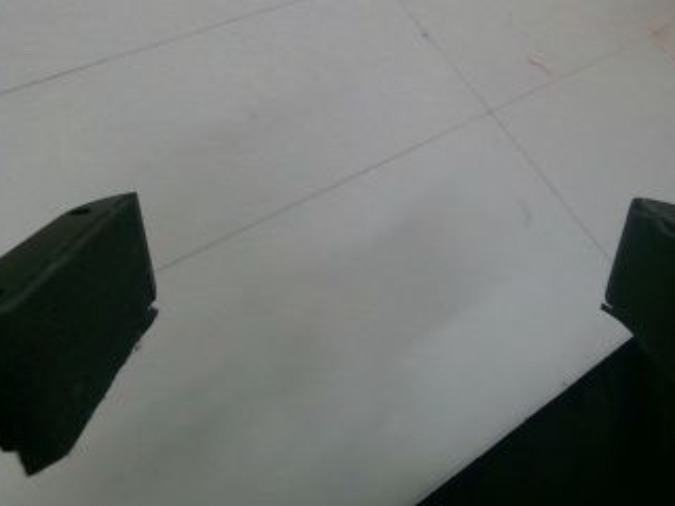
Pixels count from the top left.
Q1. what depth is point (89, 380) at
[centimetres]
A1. 7.1

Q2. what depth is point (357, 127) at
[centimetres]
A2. 19.0

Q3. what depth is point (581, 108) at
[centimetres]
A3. 21.0

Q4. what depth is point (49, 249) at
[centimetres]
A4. 6.7

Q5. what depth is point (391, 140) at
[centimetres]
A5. 19.0

